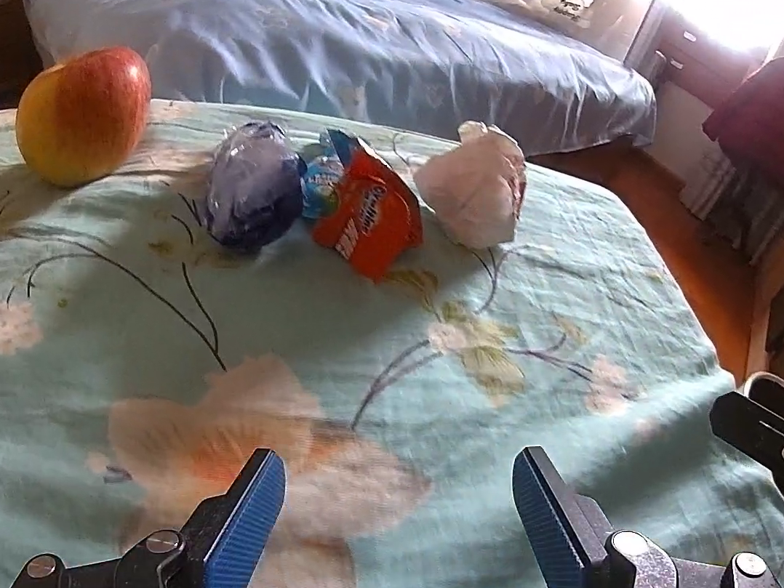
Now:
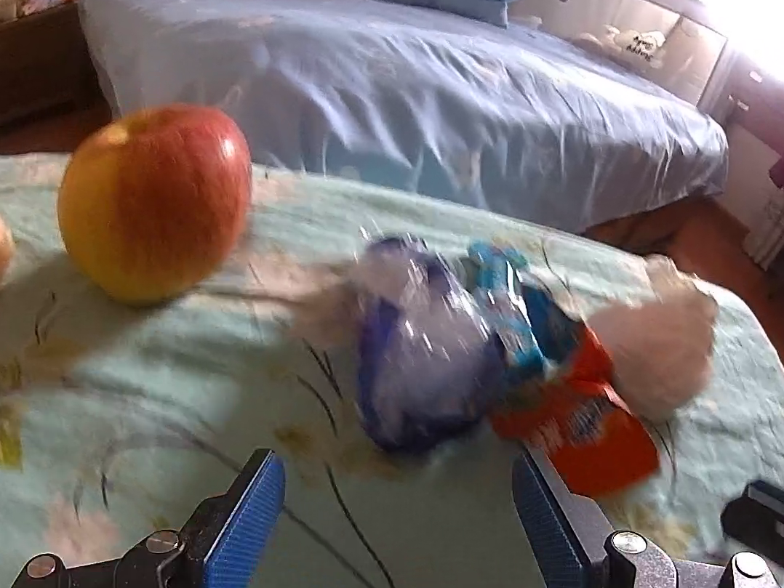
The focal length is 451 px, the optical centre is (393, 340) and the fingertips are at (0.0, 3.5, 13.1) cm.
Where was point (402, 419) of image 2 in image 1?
[232, 220]
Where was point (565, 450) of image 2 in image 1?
[359, 239]
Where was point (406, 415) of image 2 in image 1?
[234, 216]
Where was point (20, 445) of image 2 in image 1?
out of view
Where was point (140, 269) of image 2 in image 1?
[68, 148]
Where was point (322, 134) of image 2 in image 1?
[220, 75]
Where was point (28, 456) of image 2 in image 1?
out of view
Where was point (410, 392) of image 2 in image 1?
[236, 200]
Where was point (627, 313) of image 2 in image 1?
[437, 159]
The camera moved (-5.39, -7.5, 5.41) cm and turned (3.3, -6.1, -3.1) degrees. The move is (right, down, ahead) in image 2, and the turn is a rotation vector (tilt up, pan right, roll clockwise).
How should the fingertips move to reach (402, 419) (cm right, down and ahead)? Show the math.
In image 1: (232, 220)
Lens distortion: too large to triangulate
Depth by eye: about 14.6 cm
Right of the camera = (x - centre x) * depth / focal length = (402 - 393) * 14.6 / 451 = 0.3 cm
Down from the camera = (y - centre y) * depth / focal length = (419 - 340) * 14.6 / 451 = 2.6 cm
Offset = (right, down, depth) - fingertips = (0.3, 2.6, 14.6) - (0.0, 3.5, 13.1) = (0.3, -0.9, 1.5) cm
Between the fingers? no
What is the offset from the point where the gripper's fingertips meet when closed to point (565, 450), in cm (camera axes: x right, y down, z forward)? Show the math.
In image 1: (359, 239)
Lens distortion: small
Without the rotation = (359, 239) rotated by (-3.3, 6.1, 3.1) degrees = (412, 266)
Shift in y = 266 - 450 = -184 px
Pixels from centre = 266 - 340 = -74 px
Depth = (focal length * move down - pixels from centre * move ahead) / shift = (451 * (-7.5) - (-74) * 5.41) / (-184) = (-3382.5 - (-400.34)) / (-184) = -2982.16 / (-184) = 16.2 cm
Right of the camera: about 6.7 cm
Down from the camera: about 4.3 cm
Offset = (right, down, depth) - fingertips = (6.7, 4.3, 16.2) - (0.0, 3.5, 13.1) = (6.7, 0.8, 3.1) cm
Between the fingers? no
